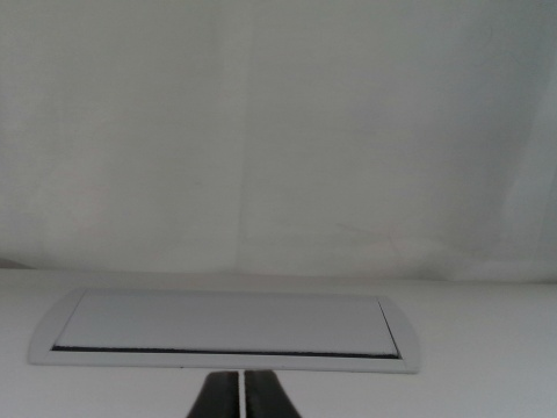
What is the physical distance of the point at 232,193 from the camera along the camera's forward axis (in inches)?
21.27

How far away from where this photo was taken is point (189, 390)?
401 mm

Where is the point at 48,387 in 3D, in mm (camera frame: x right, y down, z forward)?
(-176, 136, 399)

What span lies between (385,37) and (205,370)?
328 mm

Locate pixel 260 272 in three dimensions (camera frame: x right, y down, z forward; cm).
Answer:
(-2.0, 7.1, 58.5)

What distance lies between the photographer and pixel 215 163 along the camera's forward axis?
52.4cm

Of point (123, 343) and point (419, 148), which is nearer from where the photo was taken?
point (123, 343)

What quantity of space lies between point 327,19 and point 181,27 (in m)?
0.13

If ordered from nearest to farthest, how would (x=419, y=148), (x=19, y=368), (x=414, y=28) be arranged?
(x=19, y=368) < (x=414, y=28) < (x=419, y=148)

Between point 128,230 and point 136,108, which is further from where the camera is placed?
point 128,230

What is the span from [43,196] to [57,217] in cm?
2.7

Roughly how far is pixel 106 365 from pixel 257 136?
0.810 ft

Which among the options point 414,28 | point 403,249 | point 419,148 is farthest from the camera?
point 403,249

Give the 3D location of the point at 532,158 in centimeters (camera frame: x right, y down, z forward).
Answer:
(25.4, -5.1, 53.7)

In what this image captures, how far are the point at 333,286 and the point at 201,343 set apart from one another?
0.17 metres

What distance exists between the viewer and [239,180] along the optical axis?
0.53 metres

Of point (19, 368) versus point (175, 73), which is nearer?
point (19, 368)

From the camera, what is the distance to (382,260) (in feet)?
1.92

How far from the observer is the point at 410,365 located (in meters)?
0.45

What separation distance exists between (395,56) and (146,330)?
337 mm

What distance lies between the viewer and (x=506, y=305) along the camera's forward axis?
549 mm

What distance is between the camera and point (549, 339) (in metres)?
0.49

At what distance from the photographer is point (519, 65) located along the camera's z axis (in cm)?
49.0
